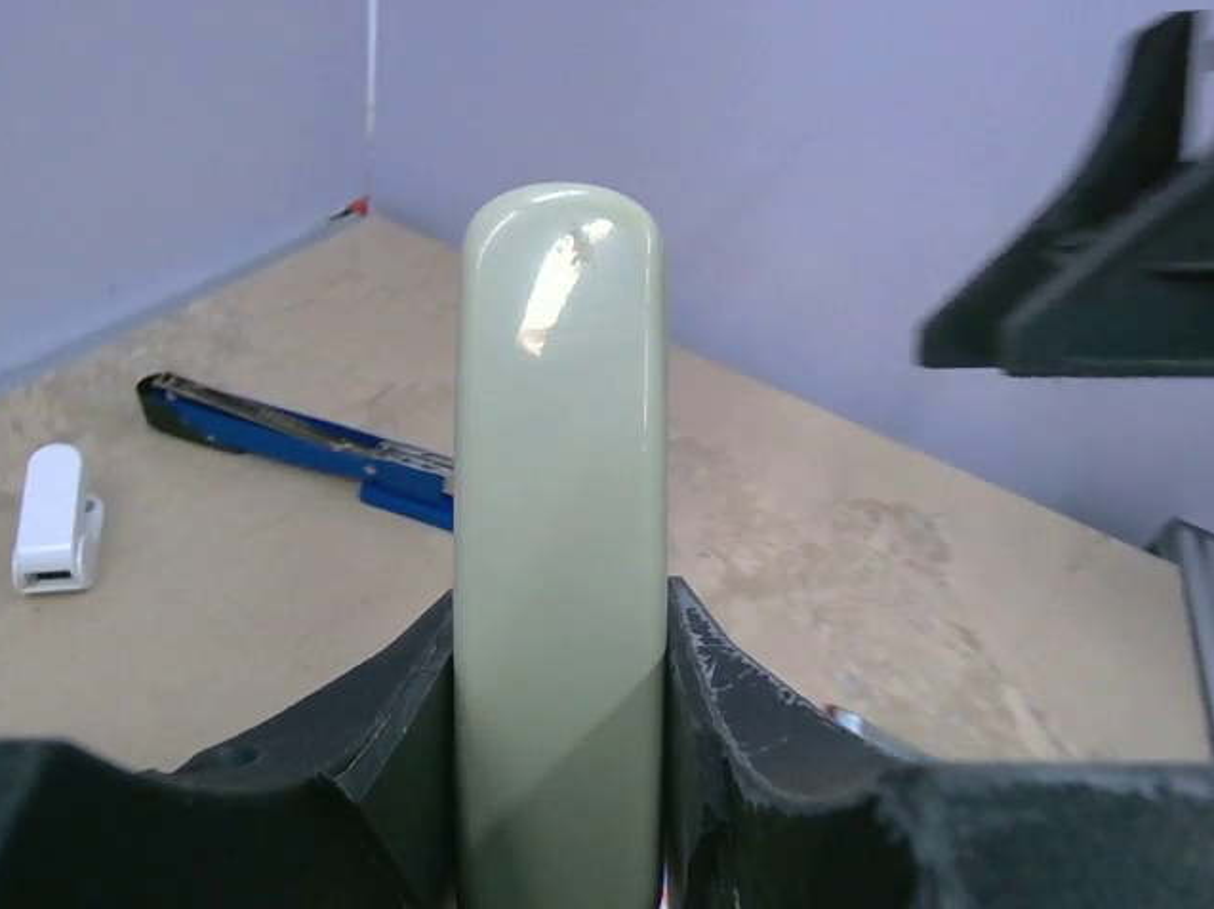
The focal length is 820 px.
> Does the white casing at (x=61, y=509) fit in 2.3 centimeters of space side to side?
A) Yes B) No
B
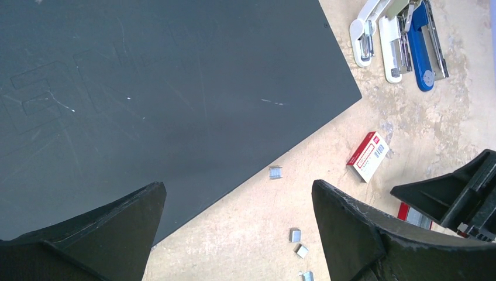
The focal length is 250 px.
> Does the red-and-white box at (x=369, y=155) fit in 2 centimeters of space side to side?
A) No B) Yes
A
